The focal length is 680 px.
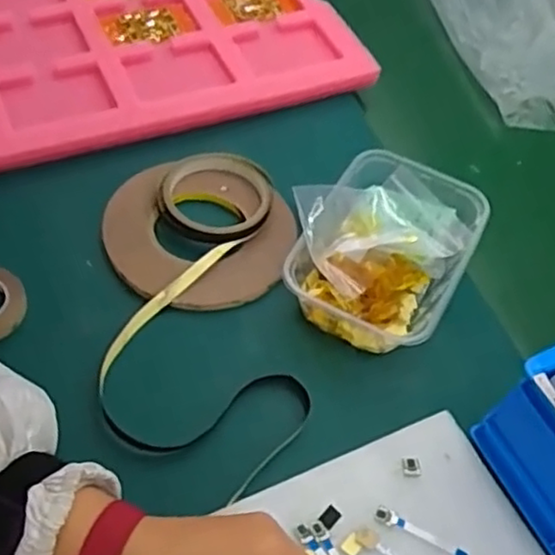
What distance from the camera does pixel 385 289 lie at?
500 mm

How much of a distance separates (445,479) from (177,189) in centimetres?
31.2

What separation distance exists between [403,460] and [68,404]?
0.744ft

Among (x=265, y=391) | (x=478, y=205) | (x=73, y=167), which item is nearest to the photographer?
(x=265, y=391)

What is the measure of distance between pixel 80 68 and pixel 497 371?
1.520ft

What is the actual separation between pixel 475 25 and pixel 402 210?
33.9 centimetres

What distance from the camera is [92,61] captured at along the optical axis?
0.657 m

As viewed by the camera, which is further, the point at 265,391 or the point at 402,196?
the point at 402,196

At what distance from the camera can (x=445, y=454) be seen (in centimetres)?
45.6

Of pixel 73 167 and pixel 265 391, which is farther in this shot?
pixel 73 167

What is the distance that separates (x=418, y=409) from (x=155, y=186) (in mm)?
279

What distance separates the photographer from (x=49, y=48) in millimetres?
671

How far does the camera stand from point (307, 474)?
43.5cm

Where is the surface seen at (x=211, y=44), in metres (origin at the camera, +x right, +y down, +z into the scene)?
(-0.066, -0.230, 0.694)

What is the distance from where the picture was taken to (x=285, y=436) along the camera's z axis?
0.457 metres

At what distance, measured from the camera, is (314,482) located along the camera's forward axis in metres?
0.432

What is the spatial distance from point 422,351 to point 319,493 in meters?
0.140

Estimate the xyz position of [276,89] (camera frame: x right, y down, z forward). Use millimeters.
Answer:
(-2, -177, 662)

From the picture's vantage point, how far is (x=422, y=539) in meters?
0.420

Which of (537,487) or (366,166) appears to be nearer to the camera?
(537,487)

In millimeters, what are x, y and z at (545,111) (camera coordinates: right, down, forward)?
(270, -166, 720)

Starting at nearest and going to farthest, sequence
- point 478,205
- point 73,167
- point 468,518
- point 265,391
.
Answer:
point 468,518 < point 265,391 < point 478,205 < point 73,167

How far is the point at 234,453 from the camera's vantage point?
0.446 m
